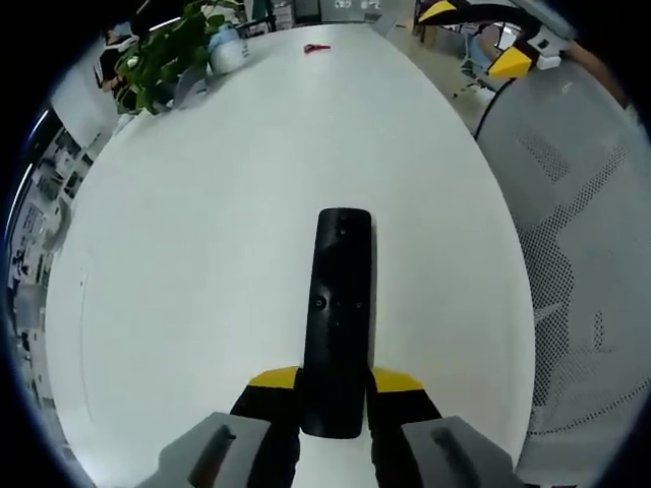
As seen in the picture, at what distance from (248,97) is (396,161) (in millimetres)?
272

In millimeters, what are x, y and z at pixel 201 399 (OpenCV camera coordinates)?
(-103, 104, 115)

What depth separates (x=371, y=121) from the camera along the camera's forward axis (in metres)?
0.202

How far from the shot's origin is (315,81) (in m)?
0.251

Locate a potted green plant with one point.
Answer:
[168, 51]

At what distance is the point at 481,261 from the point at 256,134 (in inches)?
10.29

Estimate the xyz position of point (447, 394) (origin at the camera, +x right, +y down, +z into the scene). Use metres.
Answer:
(0.075, 0.090, 0.112)

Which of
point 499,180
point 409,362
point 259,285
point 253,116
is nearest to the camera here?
point 409,362

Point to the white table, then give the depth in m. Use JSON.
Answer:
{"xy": [203, 264], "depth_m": 0.152}

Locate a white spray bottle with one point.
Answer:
(226,49)

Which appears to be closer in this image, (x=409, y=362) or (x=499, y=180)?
(x=409, y=362)

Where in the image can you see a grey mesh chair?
(580, 254)

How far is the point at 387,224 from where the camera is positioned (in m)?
0.156

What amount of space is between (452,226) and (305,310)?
13.0 centimetres

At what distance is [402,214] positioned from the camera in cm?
15.9

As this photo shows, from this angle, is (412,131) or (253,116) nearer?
(412,131)

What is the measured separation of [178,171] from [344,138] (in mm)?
206

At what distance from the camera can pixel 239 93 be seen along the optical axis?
261 mm

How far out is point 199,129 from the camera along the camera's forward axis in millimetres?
227

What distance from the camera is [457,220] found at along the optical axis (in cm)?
15.6

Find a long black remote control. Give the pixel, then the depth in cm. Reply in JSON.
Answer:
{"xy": [339, 315], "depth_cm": 11.6}

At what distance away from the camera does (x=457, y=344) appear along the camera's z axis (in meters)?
0.124
